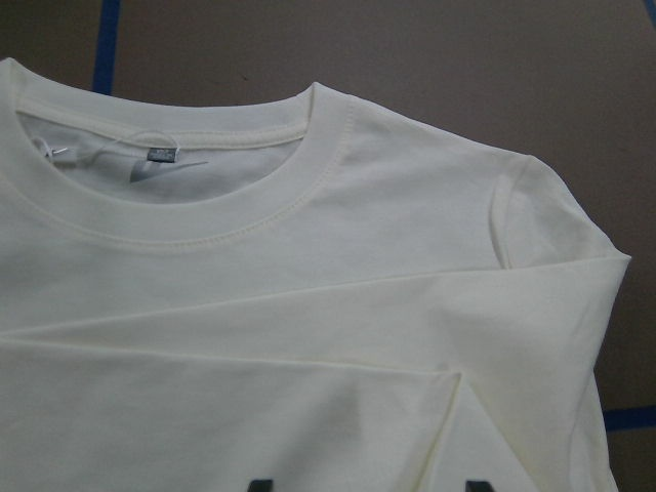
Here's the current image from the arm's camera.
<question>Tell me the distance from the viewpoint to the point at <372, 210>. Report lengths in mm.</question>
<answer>260</answer>
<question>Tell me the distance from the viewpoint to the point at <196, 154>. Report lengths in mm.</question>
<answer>254</answer>
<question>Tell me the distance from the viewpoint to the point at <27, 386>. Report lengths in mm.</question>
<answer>196</answer>
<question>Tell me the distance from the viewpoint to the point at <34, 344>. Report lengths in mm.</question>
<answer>203</answer>
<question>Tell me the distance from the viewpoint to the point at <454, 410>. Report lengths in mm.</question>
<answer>225</answer>
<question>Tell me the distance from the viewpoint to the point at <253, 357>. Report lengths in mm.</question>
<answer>218</answer>
